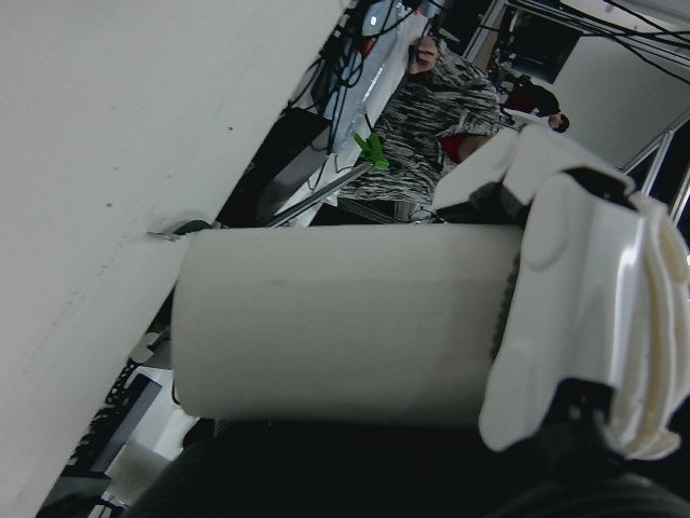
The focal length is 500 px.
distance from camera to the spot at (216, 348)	0.130 m
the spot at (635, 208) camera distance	0.109 m
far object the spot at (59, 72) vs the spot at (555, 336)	The spot at (59, 72)
